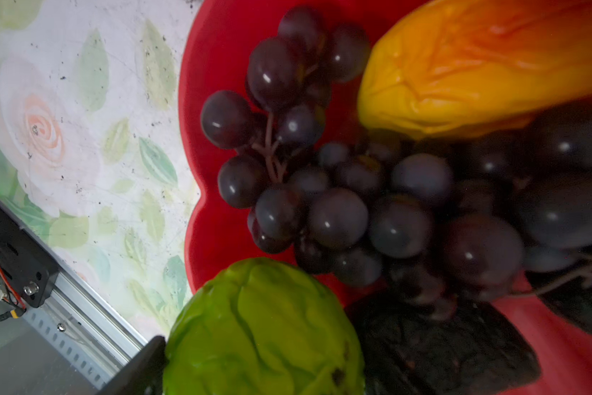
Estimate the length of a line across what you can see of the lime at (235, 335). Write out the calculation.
True span ≈ 5.9 cm
Edge pixels: (170, 335), (356, 335)
Span in the image = 356 − 170 = 186 px
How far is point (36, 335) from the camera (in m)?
0.286
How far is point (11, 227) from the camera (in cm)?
23.0
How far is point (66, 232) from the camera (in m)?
0.213
